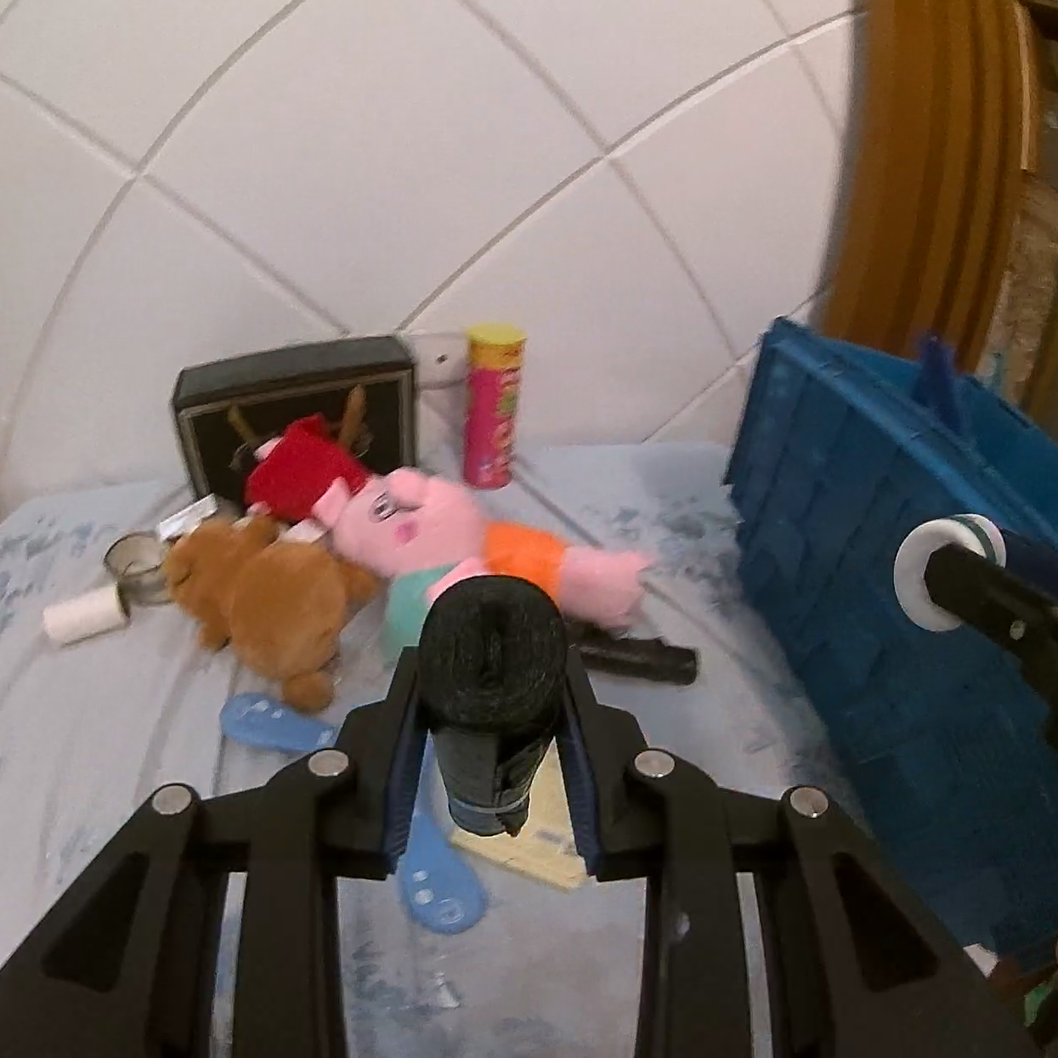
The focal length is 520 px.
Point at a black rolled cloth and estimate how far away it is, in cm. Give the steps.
Location: (490, 660)
Endpoints: (419, 701), (560, 710)
Size in the image = sqrt((560 - 419)^2 + (710 - 701)^2) = 141 px
Real size: about 2.9 cm
Distance from the camera = focal length * real size / size in the image = 520 * 2.9 / 141 = 10.7 cm
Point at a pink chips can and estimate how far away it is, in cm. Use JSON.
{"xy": [494, 405], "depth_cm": 61.1}
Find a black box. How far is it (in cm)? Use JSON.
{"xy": [297, 408], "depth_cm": 53.0}
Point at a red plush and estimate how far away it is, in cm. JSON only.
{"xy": [300, 466], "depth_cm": 50.0}
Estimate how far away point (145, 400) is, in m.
0.609
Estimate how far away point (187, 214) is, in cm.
47.7
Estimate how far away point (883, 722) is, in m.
0.289
